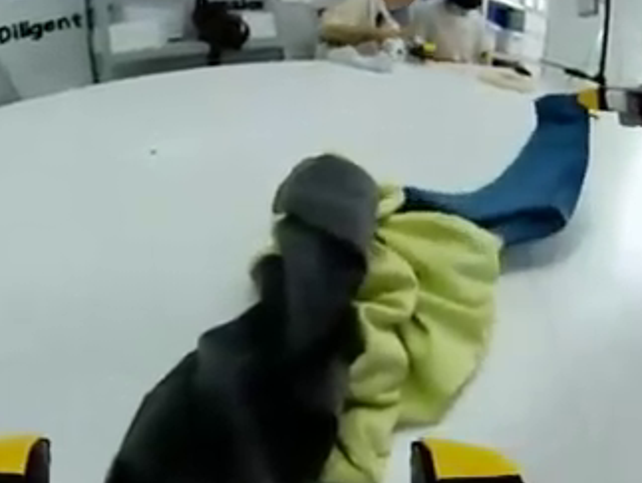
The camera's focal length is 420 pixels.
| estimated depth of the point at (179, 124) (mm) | 596 |
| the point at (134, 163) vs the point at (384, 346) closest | point at (384, 346) |
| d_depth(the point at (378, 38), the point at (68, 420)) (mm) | 1281 |
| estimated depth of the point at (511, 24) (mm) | 4114 |
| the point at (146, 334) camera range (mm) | 238 |
